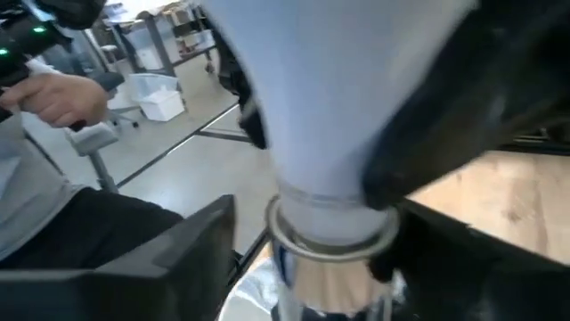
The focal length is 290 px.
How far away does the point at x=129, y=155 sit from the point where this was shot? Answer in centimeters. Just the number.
255.9

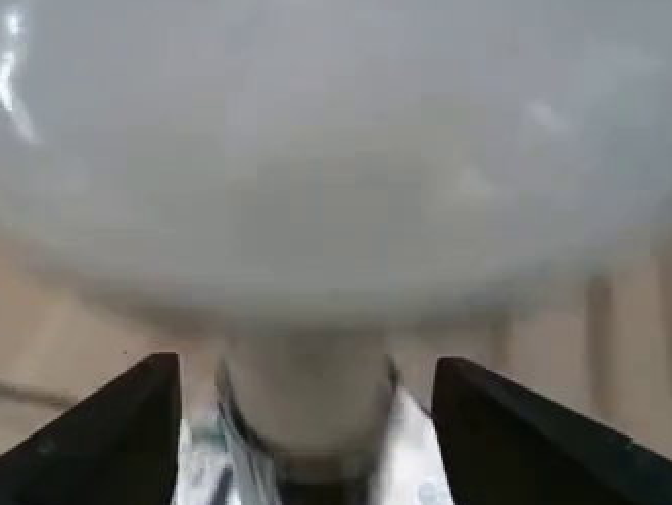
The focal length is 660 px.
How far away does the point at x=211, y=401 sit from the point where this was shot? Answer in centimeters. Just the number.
23.9

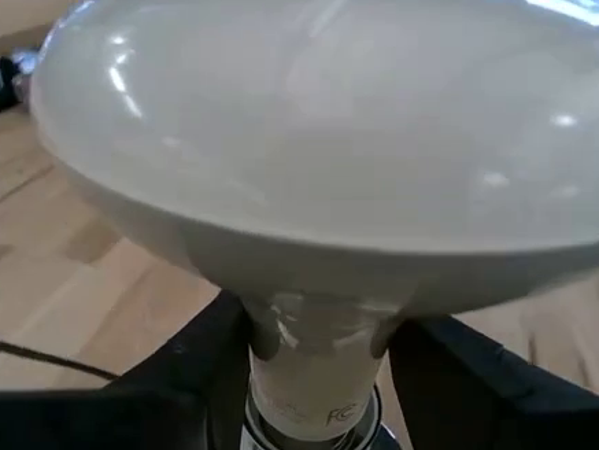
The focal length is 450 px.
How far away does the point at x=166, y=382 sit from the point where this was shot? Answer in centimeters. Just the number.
6.1

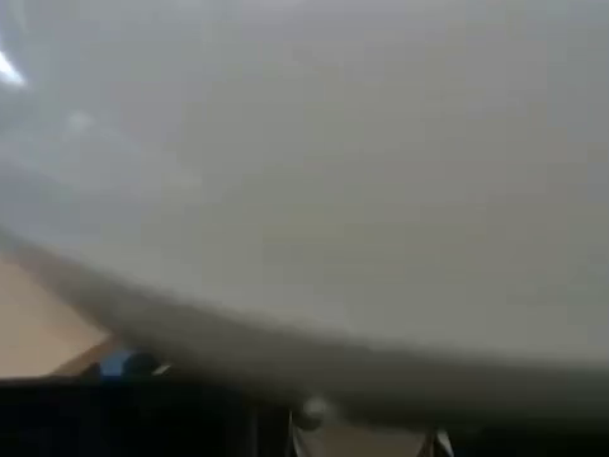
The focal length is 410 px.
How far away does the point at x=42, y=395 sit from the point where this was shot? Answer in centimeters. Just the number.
3.9

